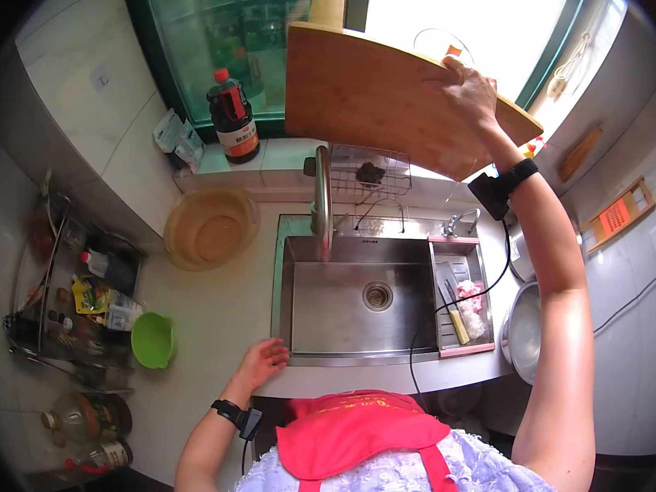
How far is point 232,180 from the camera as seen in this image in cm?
68.5

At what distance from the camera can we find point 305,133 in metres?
0.56

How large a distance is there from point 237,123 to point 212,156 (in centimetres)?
87.6

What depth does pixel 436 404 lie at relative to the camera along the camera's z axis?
3.344ft

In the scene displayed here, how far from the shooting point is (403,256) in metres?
1.03

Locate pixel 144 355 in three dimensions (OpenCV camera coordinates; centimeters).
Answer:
(-48.6, 27.9, 48.6)

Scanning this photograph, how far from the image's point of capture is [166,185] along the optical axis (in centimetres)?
64.1

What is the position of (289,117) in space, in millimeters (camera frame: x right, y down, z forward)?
(-83, -275, 488)

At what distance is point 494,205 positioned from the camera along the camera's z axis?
0.30 meters

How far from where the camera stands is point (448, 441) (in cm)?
19.0

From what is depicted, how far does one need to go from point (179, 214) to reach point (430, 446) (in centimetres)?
81.2

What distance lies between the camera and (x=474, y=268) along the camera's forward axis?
2.485 feet

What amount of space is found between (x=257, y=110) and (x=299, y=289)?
72.3cm

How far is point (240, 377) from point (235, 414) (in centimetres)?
8.3

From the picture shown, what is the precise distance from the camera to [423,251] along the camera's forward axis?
100.6 cm

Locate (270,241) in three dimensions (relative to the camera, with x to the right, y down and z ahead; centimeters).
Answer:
(-16.7, -1.2, 72.0)

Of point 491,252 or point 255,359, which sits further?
point 491,252

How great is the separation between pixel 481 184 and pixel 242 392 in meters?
0.55

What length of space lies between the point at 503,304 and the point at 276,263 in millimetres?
743
